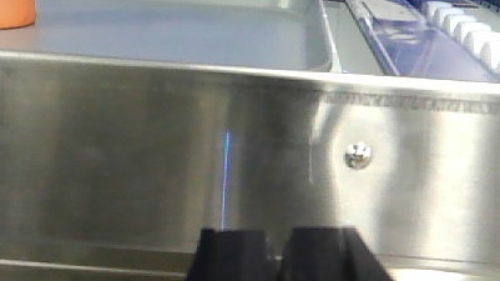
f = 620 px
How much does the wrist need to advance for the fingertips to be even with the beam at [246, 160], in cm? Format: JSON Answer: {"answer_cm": 8.6}
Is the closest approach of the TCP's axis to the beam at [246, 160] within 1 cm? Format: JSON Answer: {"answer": false}
